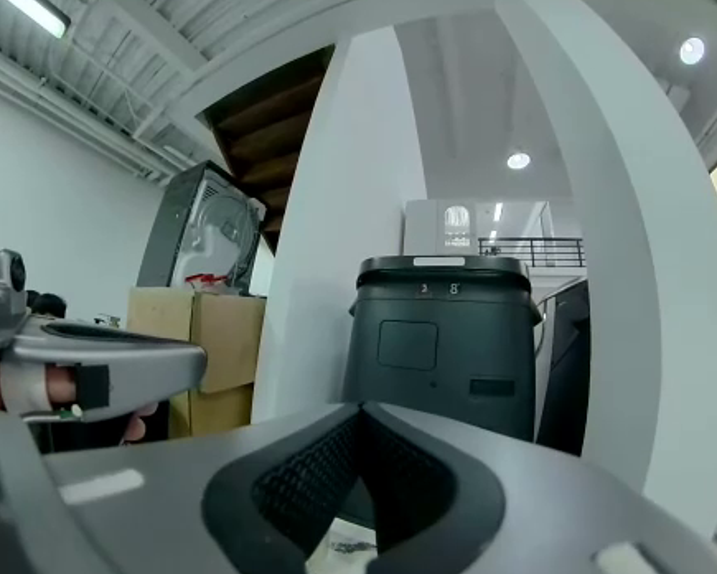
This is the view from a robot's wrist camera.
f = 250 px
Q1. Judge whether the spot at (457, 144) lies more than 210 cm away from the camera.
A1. Yes.

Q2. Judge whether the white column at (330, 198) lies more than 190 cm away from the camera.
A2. No.

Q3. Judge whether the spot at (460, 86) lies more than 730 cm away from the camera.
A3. No.

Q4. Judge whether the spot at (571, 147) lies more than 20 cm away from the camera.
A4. Yes.

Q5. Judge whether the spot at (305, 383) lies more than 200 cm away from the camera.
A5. No.

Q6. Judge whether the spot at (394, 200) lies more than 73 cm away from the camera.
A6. Yes.

